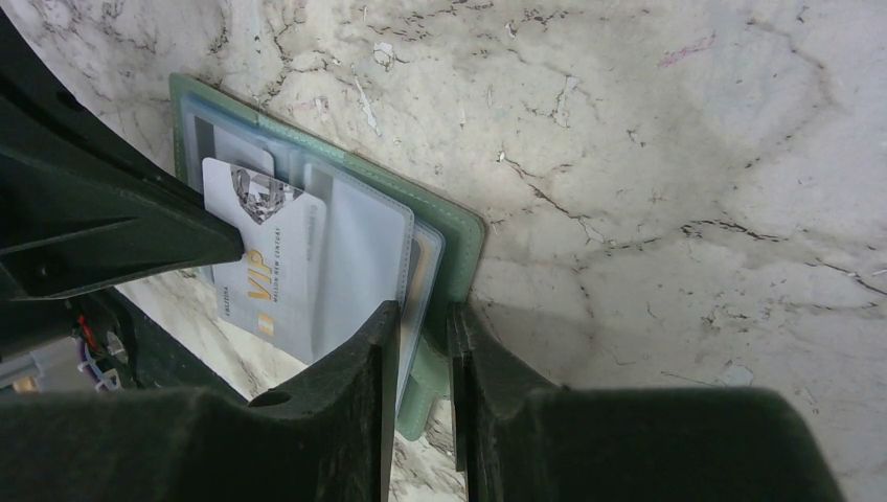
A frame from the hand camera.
- How much farther forward along the tool axis is the green wallet than the fingertips? No need to be exact. Write numbers in words.
- Two centimetres.
